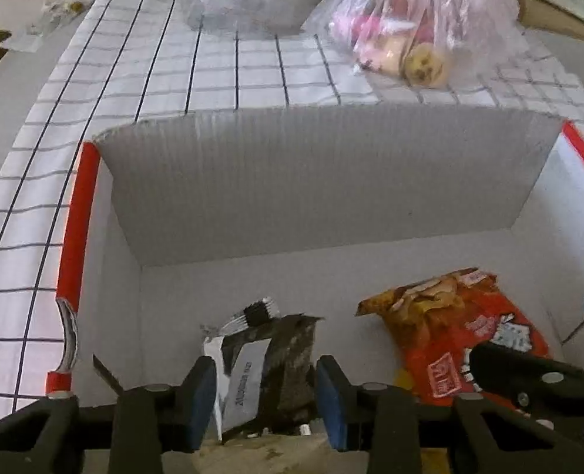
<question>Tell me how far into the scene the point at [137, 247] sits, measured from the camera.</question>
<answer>roughly 0.25 metres</answer>
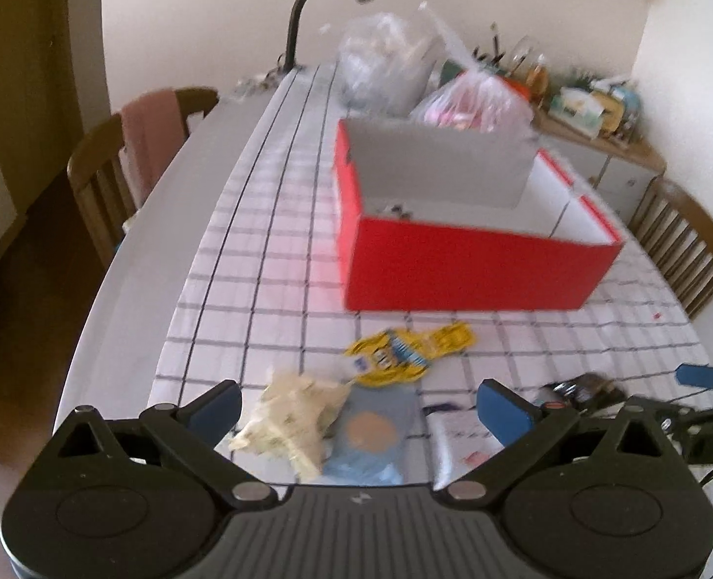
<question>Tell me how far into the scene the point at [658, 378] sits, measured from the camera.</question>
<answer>roughly 0.31 metres</answer>
